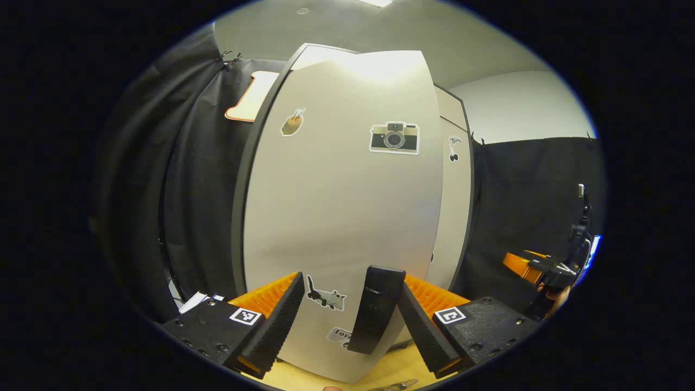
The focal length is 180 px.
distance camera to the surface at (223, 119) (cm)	43
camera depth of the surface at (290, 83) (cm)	21
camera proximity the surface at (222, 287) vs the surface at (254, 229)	surface at (254, 229)
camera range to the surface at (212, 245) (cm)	44
